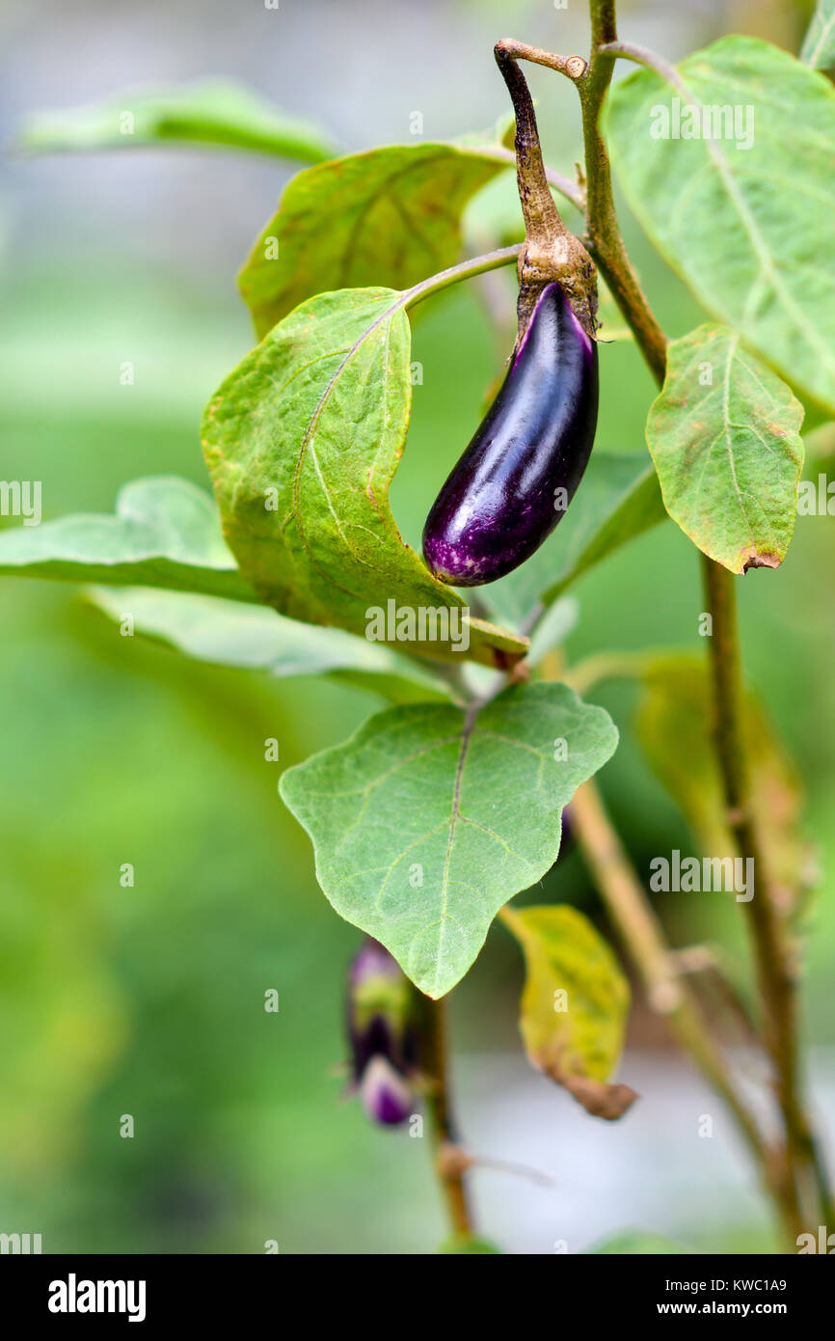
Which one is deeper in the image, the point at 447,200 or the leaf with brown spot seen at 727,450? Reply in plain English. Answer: Probably the point at 447,200.
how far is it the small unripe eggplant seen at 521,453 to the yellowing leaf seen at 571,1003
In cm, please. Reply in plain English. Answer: Around 23.3 cm.
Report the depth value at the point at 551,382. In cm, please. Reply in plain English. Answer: That's 52.8 cm.
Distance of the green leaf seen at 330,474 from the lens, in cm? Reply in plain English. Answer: Maybe 53.6 cm.
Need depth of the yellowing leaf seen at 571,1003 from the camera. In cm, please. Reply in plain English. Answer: Its depth is about 66.7 cm.
